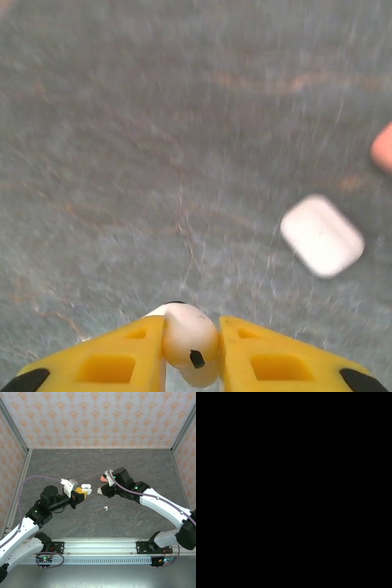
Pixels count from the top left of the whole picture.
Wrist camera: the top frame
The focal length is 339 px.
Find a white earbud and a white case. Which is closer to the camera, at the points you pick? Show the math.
White earbud: at (191, 340), depth ≈ 8.2 cm
White case: at (321, 236), depth ≈ 25.5 cm
Depths: 8.2 < 25.5
Closer to the camera: white earbud
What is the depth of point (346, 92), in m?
0.309
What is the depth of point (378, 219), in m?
0.266
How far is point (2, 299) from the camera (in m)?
0.339
